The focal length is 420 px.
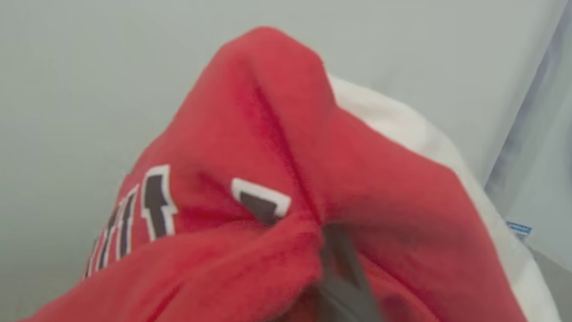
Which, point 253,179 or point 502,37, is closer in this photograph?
point 253,179

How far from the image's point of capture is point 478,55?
2.914 ft

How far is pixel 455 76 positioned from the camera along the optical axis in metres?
0.879

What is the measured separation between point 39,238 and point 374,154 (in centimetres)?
58.5

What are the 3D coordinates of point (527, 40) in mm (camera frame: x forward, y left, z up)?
(967, -561, 283)

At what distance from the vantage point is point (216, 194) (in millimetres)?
98

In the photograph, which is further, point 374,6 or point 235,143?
point 374,6

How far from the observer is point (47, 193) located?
1.773 feet

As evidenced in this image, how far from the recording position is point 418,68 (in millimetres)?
808

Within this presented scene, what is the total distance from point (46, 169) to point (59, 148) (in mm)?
32

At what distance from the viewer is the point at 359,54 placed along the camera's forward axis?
714mm

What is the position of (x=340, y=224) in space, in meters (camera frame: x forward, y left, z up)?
(0.092, -0.012, -0.014)

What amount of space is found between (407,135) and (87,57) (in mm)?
473

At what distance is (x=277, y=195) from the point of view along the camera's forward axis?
3.53 inches

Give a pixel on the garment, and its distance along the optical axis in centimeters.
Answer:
(385, 201), 8.9 centimeters

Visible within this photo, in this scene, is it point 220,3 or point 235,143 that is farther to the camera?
point 220,3

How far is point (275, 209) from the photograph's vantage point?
8.9cm

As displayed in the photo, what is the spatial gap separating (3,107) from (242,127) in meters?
0.489
